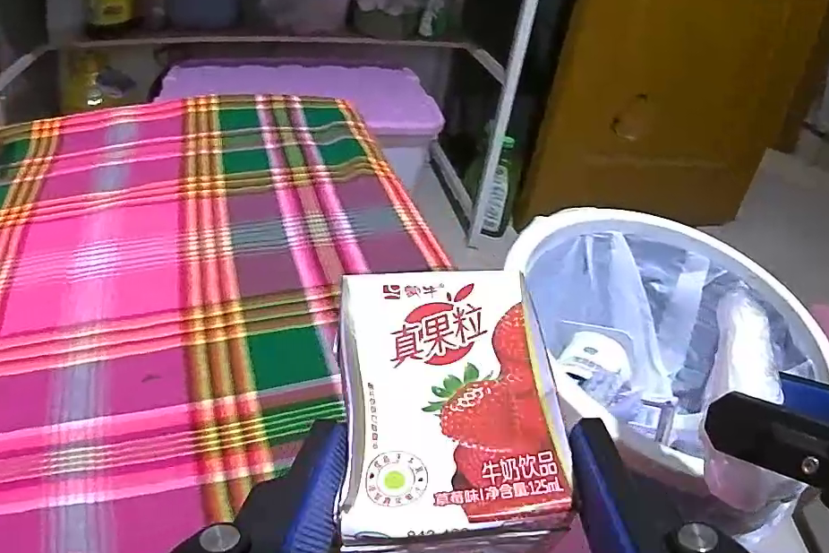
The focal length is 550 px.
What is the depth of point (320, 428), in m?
0.111
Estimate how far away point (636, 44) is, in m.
1.067
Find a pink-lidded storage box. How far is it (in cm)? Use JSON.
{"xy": [389, 99], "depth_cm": 99.9}
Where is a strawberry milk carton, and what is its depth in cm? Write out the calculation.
Pixel: (459, 471)
Edge pixels: (349, 426), (560, 417)
Span in the image = sqrt((560 - 349)^2 + (426 - 417)^2) = 211 px
True span ≈ 4.6 cm
Depth = focal length * true span / span in the image = 550 * 4.6 / 211 = 12.0 cm
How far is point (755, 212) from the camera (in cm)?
176.7
